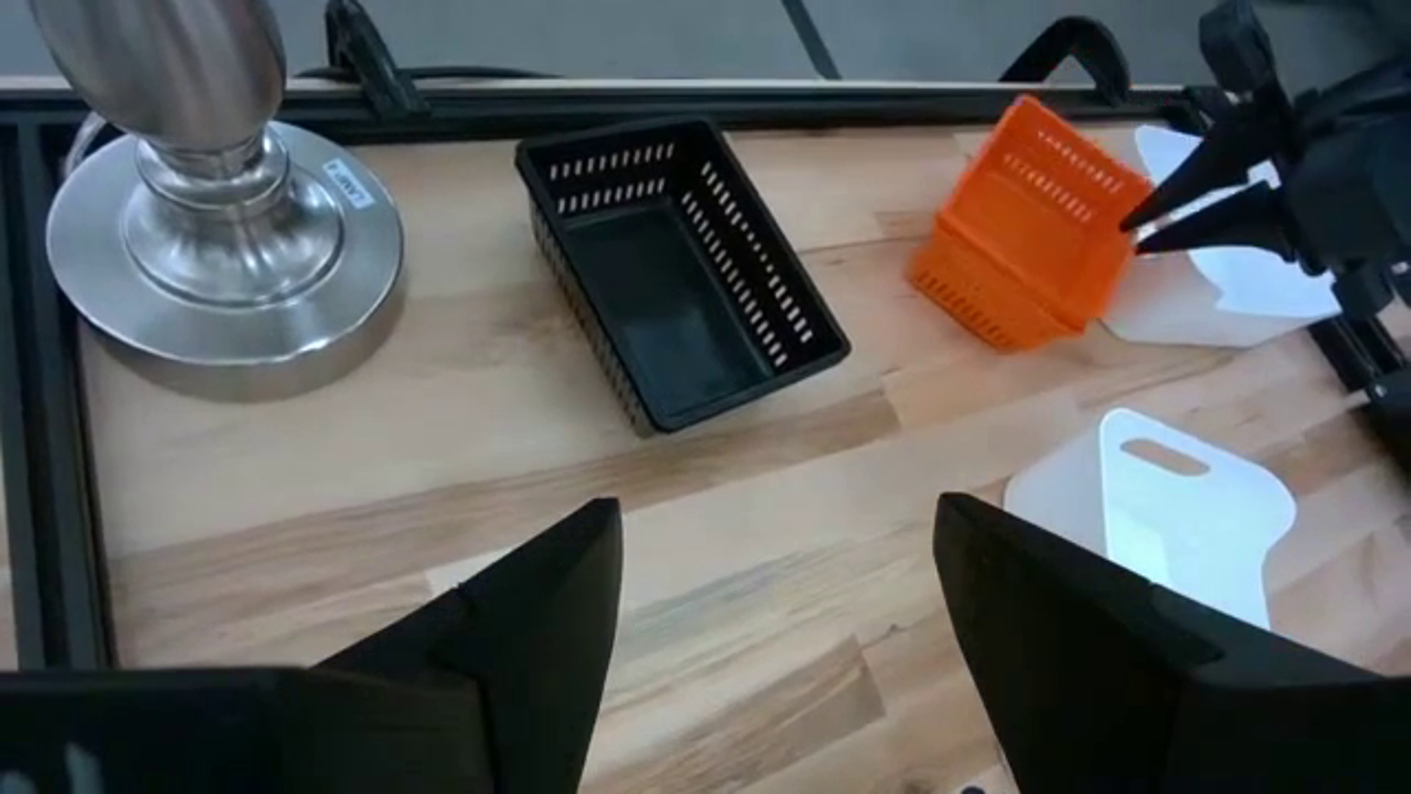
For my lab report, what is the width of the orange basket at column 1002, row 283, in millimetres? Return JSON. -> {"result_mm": 133}
